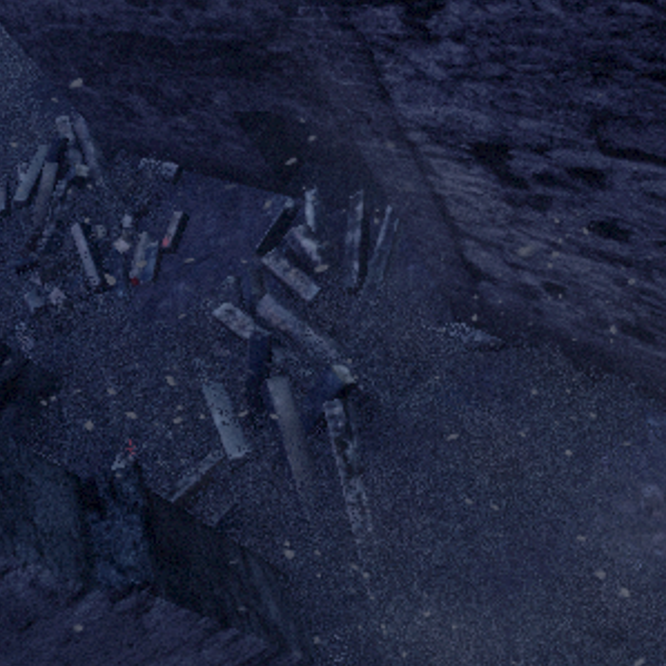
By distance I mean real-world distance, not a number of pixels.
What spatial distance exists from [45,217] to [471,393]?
600cm

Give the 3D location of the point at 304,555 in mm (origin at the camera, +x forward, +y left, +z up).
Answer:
(5314, 241, -1467)

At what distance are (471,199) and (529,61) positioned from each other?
1.29 metres

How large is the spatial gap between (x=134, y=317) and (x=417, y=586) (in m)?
4.17

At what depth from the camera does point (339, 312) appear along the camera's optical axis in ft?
21.1

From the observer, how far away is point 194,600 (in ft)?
13.0

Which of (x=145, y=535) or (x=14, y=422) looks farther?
(x=14, y=422)

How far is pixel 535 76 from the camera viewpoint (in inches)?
117

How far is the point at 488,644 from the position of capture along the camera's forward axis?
15.6ft

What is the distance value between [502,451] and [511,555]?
2.26 feet

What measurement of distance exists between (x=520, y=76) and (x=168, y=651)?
11.1ft

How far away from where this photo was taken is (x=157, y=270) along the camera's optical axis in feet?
26.1

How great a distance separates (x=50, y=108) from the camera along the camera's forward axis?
11.3 m

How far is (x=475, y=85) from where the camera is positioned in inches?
127

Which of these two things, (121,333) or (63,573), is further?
(121,333)

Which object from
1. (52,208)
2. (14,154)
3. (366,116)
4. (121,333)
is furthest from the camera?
(14,154)

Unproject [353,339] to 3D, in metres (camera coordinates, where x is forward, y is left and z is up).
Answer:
(6.20, -0.14, -0.01)

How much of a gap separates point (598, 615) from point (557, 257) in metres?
2.07

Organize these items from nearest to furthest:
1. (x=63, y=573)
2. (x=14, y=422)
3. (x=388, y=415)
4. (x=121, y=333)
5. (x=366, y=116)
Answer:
(x=63, y=573), (x=366, y=116), (x=388, y=415), (x=14, y=422), (x=121, y=333)

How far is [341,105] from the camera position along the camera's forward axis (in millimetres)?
4002

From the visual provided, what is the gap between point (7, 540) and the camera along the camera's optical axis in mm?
2992

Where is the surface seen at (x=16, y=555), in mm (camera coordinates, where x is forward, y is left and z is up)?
(2994, 1302, -884)

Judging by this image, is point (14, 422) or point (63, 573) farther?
point (14, 422)
